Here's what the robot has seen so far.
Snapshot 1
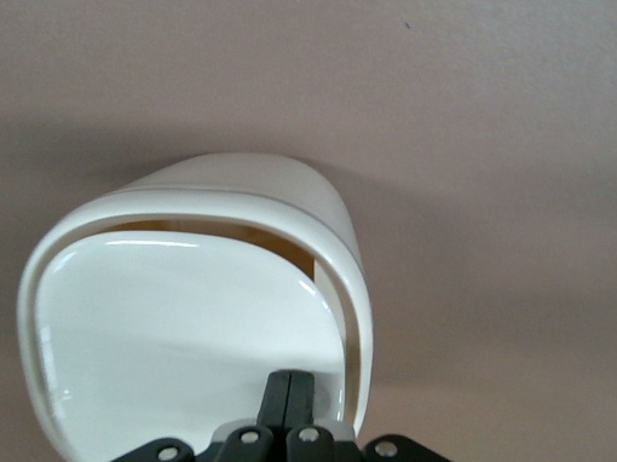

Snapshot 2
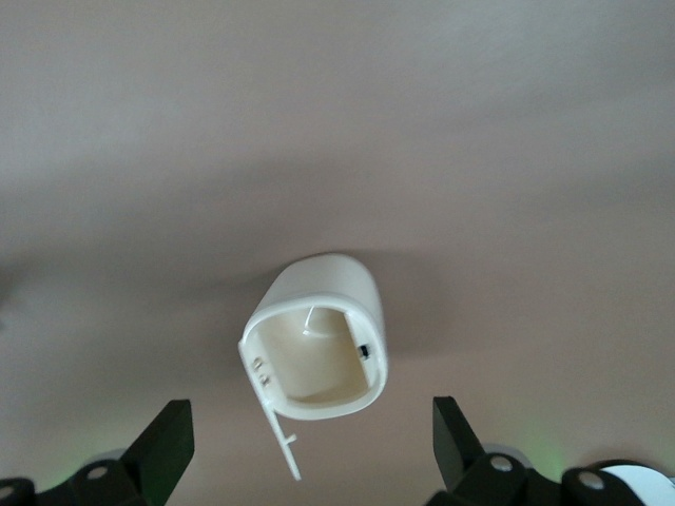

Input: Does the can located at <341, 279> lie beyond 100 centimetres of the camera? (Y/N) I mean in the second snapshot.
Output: N
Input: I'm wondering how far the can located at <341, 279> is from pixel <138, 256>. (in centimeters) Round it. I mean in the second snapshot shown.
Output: 27 centimetres
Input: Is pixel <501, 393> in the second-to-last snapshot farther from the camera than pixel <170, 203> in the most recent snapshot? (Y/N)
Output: N
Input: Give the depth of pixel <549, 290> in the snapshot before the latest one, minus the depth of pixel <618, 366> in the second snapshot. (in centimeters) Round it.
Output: -21 centimetres
